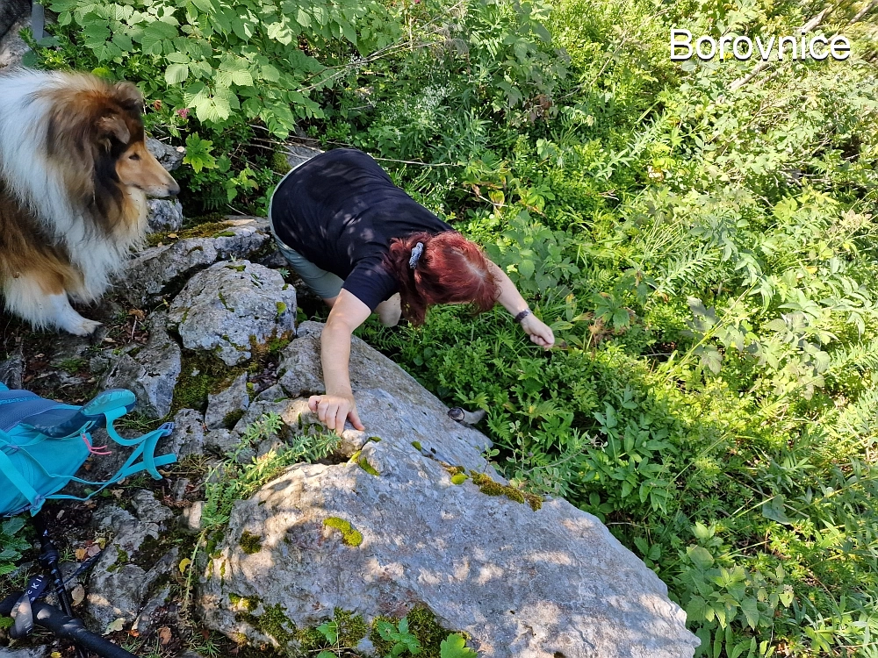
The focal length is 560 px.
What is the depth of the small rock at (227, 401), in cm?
283.2
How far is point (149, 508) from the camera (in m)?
2.533
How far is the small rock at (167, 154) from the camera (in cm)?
393.6
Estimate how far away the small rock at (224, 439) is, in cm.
272.9
